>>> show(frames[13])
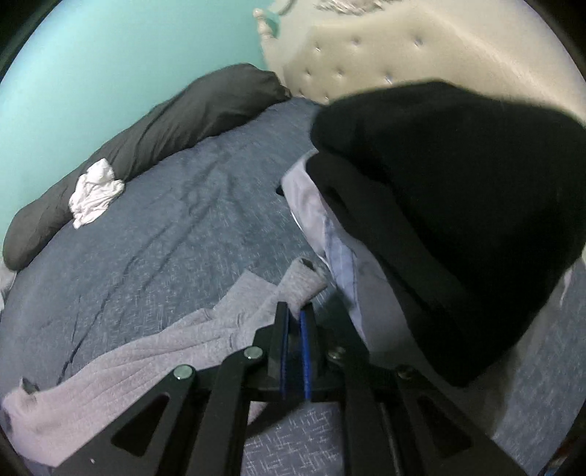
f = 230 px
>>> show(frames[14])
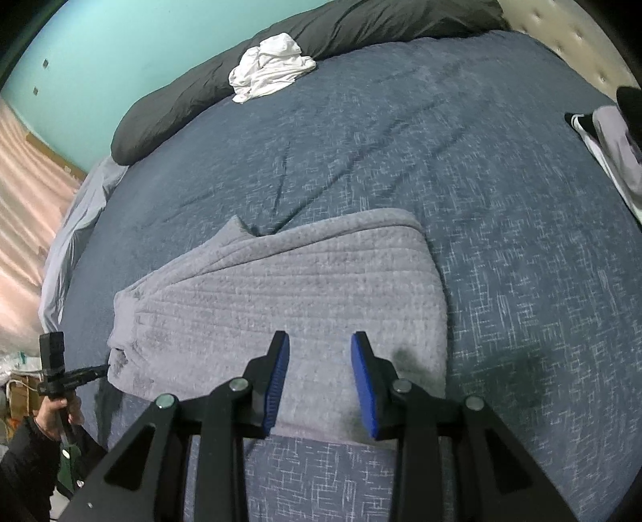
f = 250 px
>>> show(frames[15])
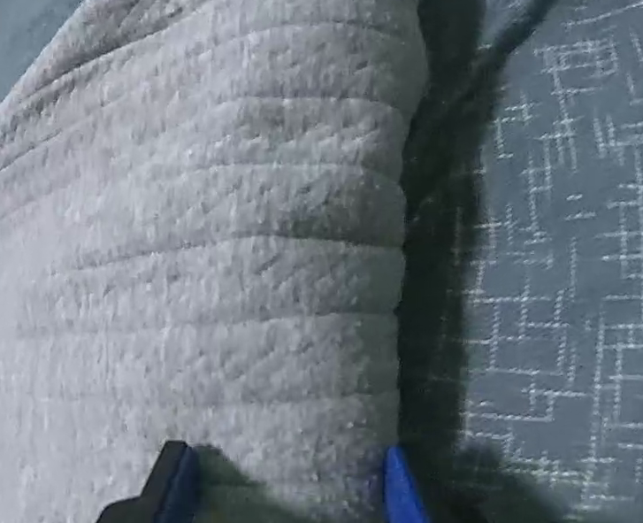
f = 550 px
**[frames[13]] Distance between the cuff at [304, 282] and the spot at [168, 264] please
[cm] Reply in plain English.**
The estimated distance from the spot at [168, 264] to the cuff at [304, 282] is 30.7 cm.

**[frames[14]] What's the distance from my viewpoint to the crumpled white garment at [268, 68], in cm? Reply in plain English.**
From the lens, the crumpled white garment at [268, 68] is about 56.7 cm away.

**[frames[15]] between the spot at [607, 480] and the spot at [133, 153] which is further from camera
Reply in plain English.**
In terms of distance to the camera, between the spot at [607, 480] and the spot at [133, 153] the larger belongs to the spot at [133, 153].

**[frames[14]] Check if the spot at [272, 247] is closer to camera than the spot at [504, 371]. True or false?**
false

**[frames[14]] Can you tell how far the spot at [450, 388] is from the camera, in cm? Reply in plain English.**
From where the picture was taken, the spot at [450, 388] is about 15.4 cm away.

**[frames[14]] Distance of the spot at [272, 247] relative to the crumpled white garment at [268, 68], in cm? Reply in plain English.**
The vector from the crumpled white garment at [268, 68] to the spot at [272, 247] has a length of 72.9 cm.

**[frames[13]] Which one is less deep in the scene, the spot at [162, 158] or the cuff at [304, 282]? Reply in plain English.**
Of the cuff at [304, 282] and the spot at [162, 158], the one nearer the lens is the cuff at [304, 282].

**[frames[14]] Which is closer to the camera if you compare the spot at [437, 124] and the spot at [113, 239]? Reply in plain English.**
Comparing the spot at [437, 124] with the spot at [113, 239], the nearer to the camera is the spot at [437, 124].

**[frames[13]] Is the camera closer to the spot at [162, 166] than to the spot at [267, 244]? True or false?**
false

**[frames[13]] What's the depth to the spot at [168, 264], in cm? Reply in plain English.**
Along the camera's viewing axis, the spot at [168, 264] is 34.3 cm out.

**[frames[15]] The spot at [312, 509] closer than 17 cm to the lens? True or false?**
true

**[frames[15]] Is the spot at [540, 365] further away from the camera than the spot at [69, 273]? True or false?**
false

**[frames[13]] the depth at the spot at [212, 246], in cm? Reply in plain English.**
Along the camera's viewing axis, the spot at [212, 246] is 34.7 cm out.

